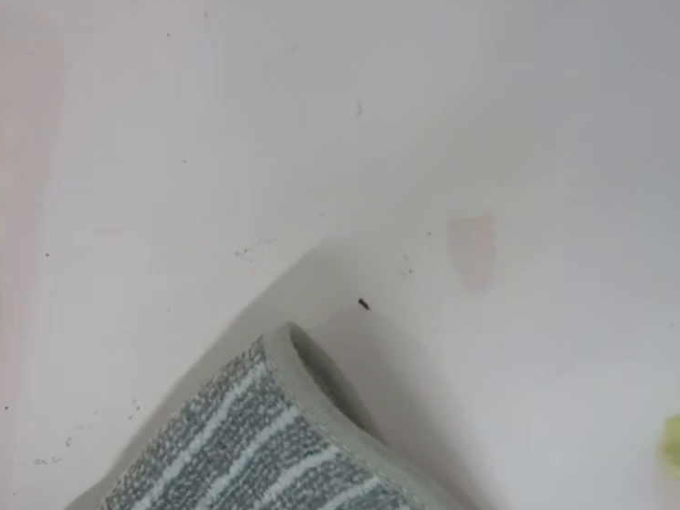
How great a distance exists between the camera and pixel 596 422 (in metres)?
0.159

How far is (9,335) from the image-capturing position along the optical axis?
20.5cm

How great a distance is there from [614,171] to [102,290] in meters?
0.153

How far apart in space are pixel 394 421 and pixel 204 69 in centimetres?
11.2

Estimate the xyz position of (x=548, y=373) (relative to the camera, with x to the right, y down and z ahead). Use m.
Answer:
(0.055, 0.030, 0.162)

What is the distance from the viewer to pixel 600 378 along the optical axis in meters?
0.159

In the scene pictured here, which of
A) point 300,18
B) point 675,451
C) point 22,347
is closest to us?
point 675,451

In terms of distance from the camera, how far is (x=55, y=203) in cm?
20.1

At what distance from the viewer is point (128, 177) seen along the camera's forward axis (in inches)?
7.67

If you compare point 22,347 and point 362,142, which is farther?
point 22,347

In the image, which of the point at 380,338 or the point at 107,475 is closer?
the point at 380,338

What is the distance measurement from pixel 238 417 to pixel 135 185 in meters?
0.077

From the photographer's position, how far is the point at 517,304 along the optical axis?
0.165m

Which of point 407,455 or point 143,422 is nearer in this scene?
point 407,455

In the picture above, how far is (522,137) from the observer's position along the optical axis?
0.545 ft

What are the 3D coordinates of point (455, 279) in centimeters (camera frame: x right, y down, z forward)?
(3.1, 0.7, 16.9)

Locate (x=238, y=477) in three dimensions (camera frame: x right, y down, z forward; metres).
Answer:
(-0.029, 0.058, 0.166)

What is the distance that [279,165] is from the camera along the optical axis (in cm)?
18.2

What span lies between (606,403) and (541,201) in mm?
51

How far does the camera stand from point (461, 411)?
16.7cm

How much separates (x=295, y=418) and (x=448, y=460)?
0.044 metres

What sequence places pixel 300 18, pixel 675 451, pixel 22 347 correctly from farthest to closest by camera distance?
pixel 22 347, pixel 300 18, pixel 675 451

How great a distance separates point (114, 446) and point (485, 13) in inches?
6.41
